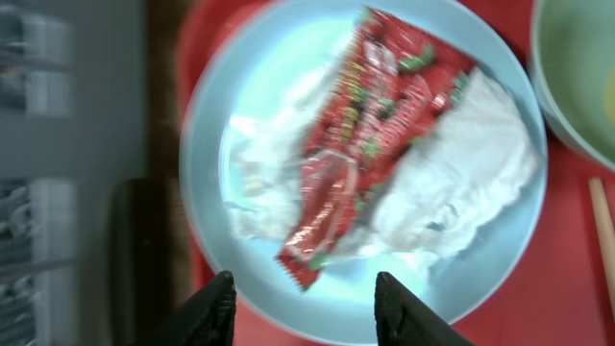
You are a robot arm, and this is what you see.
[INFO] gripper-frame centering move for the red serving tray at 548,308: 11 cm to the right / 5 cm down.
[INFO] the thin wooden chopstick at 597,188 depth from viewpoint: 14 cm.
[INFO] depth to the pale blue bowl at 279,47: 18 cm.
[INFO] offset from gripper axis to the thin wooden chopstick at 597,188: 13 cm to the right / 1 cm up.
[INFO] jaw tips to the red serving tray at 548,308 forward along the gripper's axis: 3 cm.
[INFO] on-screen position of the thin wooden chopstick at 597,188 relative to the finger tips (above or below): Above.
